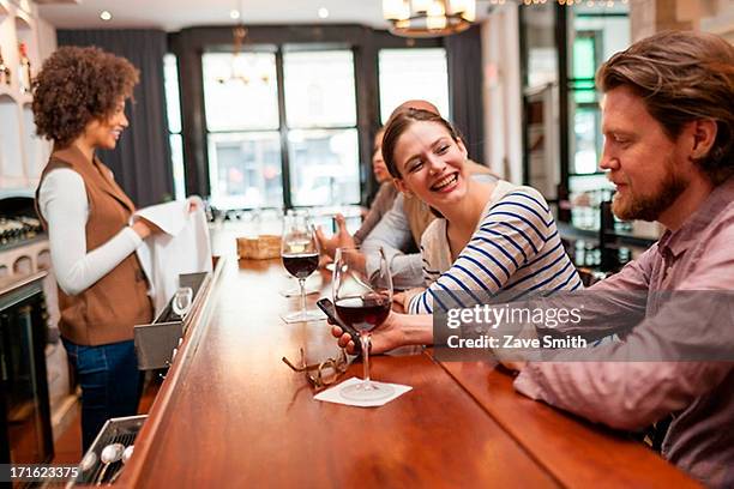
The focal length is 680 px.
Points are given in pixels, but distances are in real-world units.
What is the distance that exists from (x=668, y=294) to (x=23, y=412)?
269 centimetres

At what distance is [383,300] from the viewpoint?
1.01m

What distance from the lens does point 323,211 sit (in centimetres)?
803

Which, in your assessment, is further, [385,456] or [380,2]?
[380,2]

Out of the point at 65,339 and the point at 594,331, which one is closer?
the point at 594,331

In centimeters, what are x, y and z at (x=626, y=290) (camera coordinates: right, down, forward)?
(48, 9, 127)

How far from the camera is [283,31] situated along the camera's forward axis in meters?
7.91

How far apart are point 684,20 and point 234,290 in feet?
12.7

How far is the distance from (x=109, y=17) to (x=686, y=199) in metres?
7.29

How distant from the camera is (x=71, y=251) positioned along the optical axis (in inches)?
82.7

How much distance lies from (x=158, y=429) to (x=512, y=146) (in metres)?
7.42

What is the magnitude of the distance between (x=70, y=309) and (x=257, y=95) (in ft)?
20.8

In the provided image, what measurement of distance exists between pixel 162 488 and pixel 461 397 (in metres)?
0.41

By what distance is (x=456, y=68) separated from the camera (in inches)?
331

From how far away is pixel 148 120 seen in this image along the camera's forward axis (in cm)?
771

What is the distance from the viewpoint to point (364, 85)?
8266mm

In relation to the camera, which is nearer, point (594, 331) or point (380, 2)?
point (594, 331)

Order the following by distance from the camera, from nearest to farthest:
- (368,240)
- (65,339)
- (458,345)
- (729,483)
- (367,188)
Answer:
(729,483) < (458,345) < (65,339) < (368,240) < (367,188)

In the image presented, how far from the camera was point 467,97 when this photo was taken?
8461 millimetres

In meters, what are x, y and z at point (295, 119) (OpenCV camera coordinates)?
(-0.87, -1.53, 8.32)

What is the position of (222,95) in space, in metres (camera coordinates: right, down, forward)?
(-1.74, -1.80, 8.20)

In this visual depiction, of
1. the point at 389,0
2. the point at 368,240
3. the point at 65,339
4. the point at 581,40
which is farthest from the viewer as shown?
the point at 581,40

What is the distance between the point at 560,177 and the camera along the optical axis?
647 centimetres
